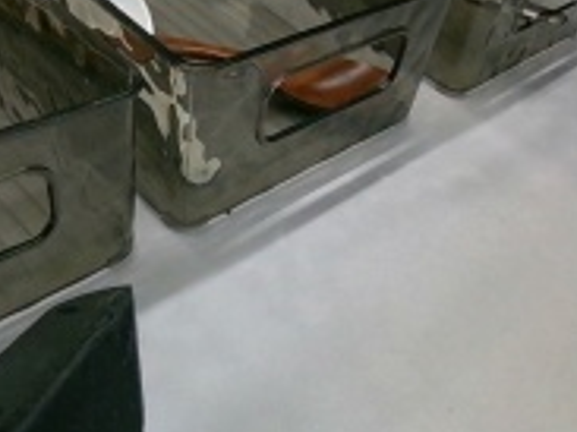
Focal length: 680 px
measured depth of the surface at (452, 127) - 14 inches
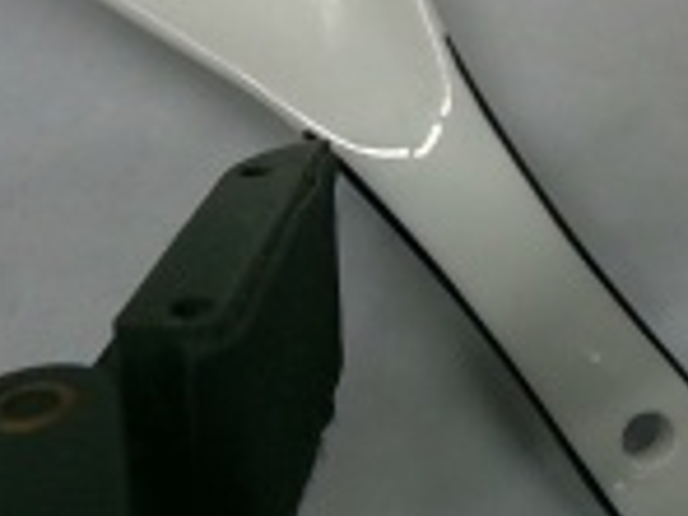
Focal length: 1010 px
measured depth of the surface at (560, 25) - 5 inches
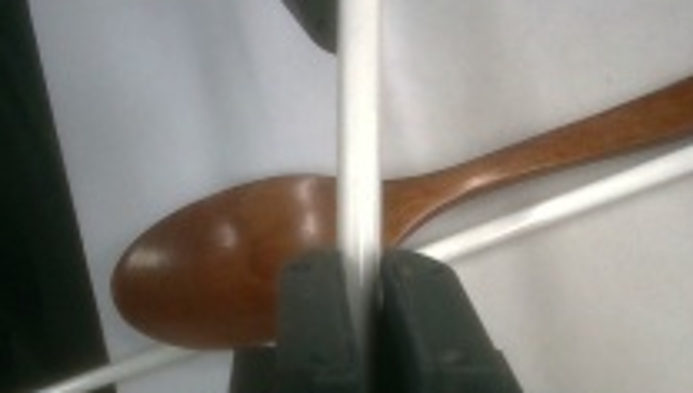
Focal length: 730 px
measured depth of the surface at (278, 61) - 8 inches
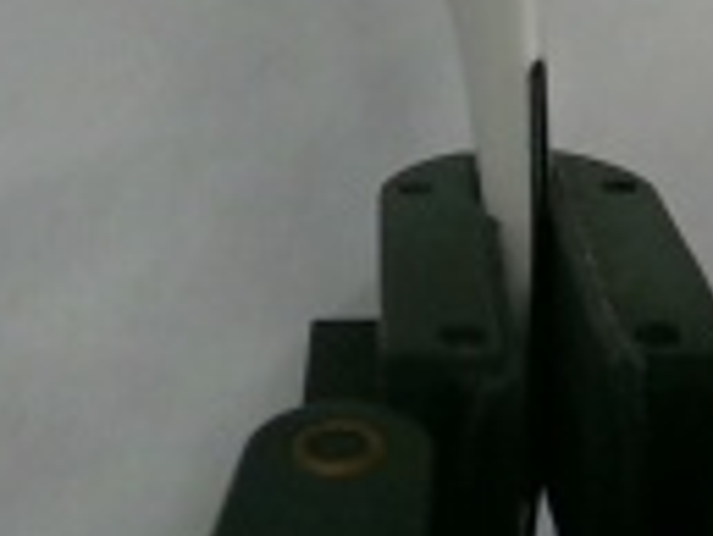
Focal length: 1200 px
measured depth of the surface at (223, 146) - 5 inches
